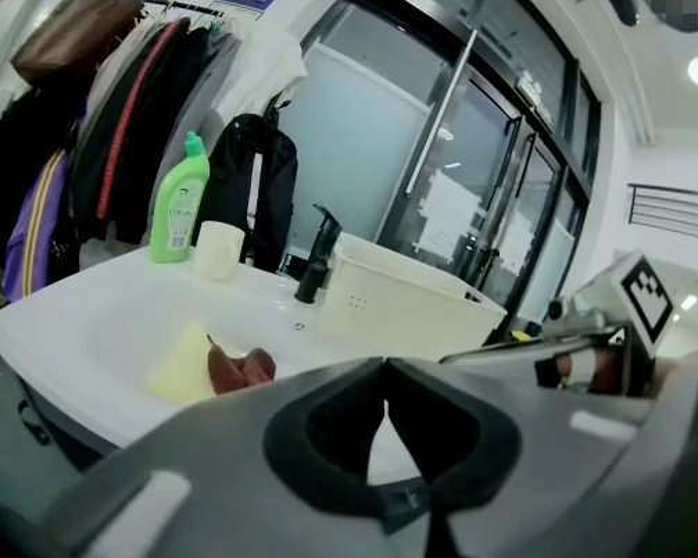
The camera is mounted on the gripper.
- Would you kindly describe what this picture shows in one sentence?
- A gripper is in front of a white sink holding a yellow item and a dark red object, with a green bottle, a cup and a white basket around it, and clothes and glass doors behind.
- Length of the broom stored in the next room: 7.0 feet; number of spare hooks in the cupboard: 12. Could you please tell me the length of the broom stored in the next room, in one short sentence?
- The broom stored in the next room is 7.0 feet long.
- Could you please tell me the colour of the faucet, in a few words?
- It is black.
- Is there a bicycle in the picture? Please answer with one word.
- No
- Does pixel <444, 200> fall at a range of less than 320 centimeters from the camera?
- yes
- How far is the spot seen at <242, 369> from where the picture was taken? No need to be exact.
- ~32 centimeters
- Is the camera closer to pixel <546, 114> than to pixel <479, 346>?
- no
